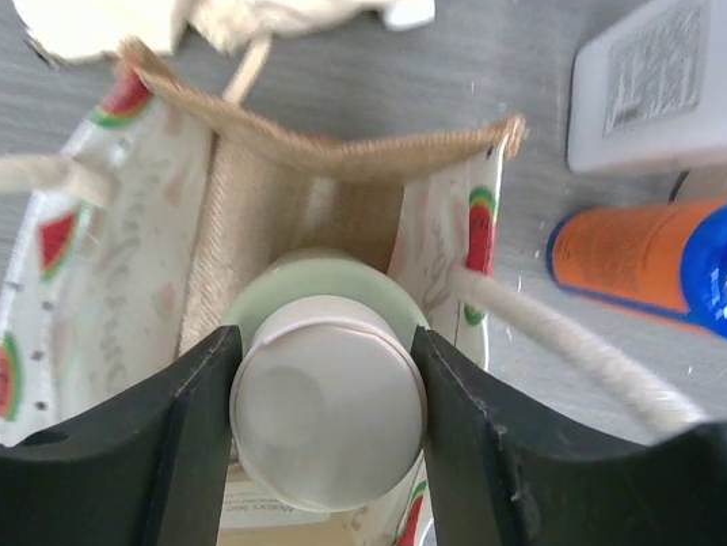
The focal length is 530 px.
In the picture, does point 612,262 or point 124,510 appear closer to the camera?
point 124,510

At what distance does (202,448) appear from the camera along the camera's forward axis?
105 millimetres

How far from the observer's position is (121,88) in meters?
0.16

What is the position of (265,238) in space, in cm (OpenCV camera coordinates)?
(-5.9, -2.1, 31.7)

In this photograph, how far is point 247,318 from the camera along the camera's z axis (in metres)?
0.16

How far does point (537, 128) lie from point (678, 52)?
0.10 m

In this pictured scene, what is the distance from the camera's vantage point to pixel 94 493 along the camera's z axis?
6.0cm

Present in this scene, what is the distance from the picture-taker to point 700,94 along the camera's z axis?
21.6cm

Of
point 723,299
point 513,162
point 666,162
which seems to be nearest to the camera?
point 723,299

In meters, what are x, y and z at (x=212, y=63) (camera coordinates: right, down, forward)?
(-0.089, -0.123, 0.307)

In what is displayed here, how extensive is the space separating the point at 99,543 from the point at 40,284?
0.499ft

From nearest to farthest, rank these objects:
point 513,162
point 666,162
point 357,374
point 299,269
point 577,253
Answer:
point 357,374 < point 299,269 < point 666,162 < point 577,253 < point 513,162

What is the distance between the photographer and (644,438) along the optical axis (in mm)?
346

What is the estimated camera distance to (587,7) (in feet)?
1.05

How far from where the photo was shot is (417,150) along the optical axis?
0.18 m

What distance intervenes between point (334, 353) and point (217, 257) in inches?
8.28

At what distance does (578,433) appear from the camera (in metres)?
0.08

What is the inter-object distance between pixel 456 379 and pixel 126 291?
0.645 ft

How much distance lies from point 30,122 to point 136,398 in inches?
11.23

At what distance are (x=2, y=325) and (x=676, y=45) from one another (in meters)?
0.29

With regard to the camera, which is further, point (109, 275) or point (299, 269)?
point (109, 275)

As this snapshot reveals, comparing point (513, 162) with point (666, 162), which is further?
point (513, 162)

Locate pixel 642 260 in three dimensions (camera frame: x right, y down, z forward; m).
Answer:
(0.120, -0.006, 0.235)
